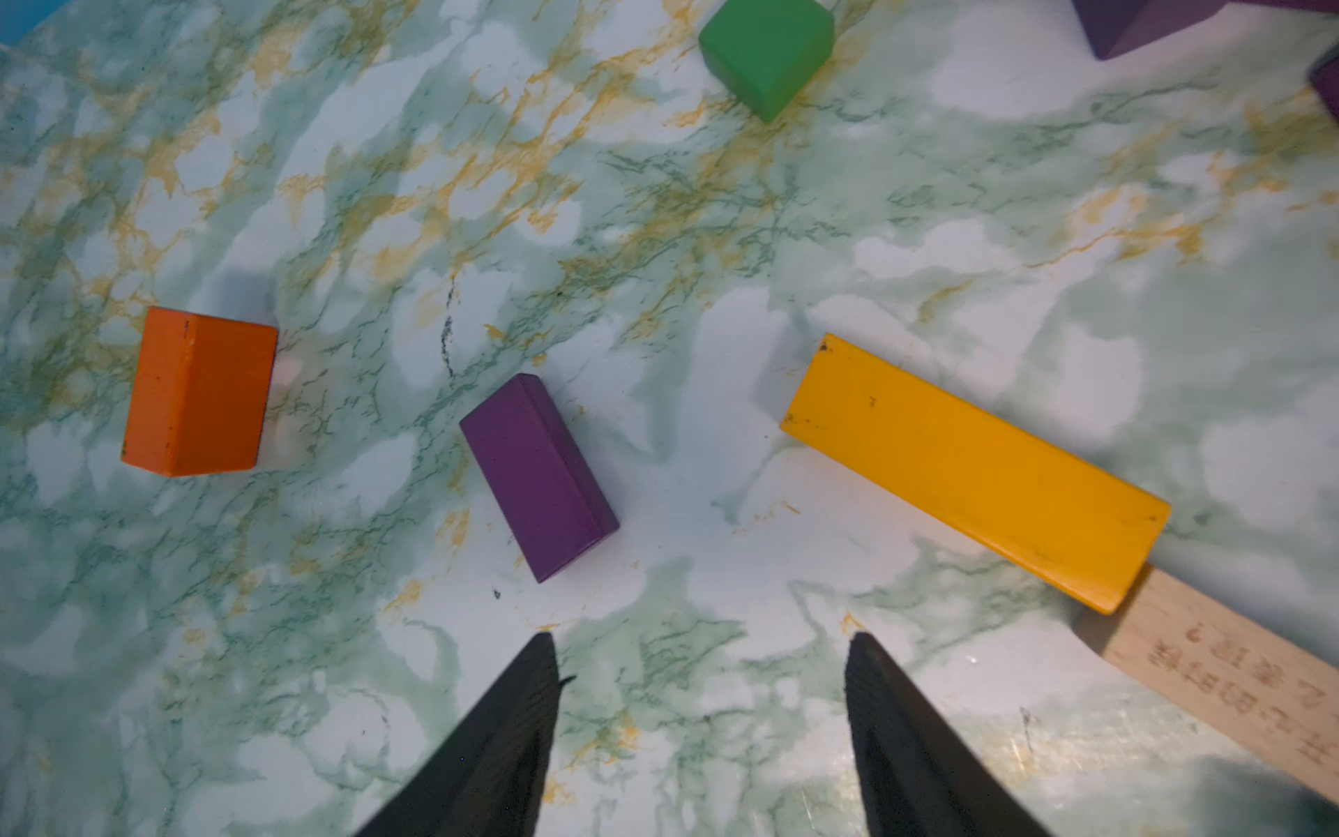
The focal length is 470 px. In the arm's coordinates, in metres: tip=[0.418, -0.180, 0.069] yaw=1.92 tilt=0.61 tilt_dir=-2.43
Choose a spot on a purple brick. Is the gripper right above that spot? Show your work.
Purple brick: pixel (539, 476)
Where the gripper would land: (734, 576)
Gap right in the image: about -0.062 m
Gap up in the image: about 0.030 m
Image right, in the arm's axes = (cos(yaw), sin(yaw)) = (cos(1.92), sin(1.92)) = (-0.342, 0.940)
Image up, in the arm's axes = (-sin(yaw), cos(yaw)) = (-0.940, -0.342)
Move = gap right * image right + gap up * image up = -0.062 * (-0.342, 0.940) + 0.030 * (-0.940, -0.342) = (-0.007, -0.069) m
New position = tip + move = (0.418, -0.180) + (-0.007, -0.069) = (0.411, -0.249) m
Distance to move = sqrt((-0.007)^2 + (-0.069)^2) = 0.069 m
Lined up (within 0.02 m)? 0.069 >= 0.02, so no
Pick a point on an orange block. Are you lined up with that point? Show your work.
Orange block: pixel (198, 392)
Where the gripper would land: (734, 576)
Gap right in the image: about -0.208 m
Gap up in the image: about 0.059 m
Image right, in the arm's axes = (cos(yaw), sin(yaw)) = (cos(1.92), sin(1.92)) = (-0.342, 0.940)
Image up, in the arm's axes = (-sin(yaw), cos(yaw)) = (-0.940, -0.342)
Move = gap right * image right + gap up * image up = -0.208 * (-0.342, 0.940) + 0.059 * (-0.940, -0.342) = (0.016, -0.216) m
New position = tip + move = (0.418, -0.180) + (0.016, -0.216) = (0.434, -0.396) m
Distance to move = sqrt(0.016^2 + (-0.216)^2) = 0.217 m
Lined up (within 0.02 m)? 0.217 >= 0.02, so no
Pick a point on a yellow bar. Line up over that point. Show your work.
Yellow bar: pixel (975, 469)
Where the gripper would land: (734, 576)
Gap right in the image: about 0.065 m
Gap up in the image: about 0.034 m
Image right, in the arm's axes = (cos(yaw), sin(yaw)) = (cos(1.92), sin(1.92)) = (-0.342, 0.940)
Image up, in the arm's axes = (-sin(yaw), cos(yaw)) = (-0.940, -0.342)
Move = gap right * image right + gap up * image up = 0.065 * (-0.342, 0.940) + 0.034 * (-0.940, -0.342) = (-0.054, 0.049) m
New position = tip + move = (0.418, -0.180) + (-0.054, 0.049) = (0.364, -0.131) m
Distance to move = sqrt((-0.054)^2 + 0.049^2) = 0.073 m
Lined up before the move (within 0.02 m)? 0.073 >= 0.02, so no
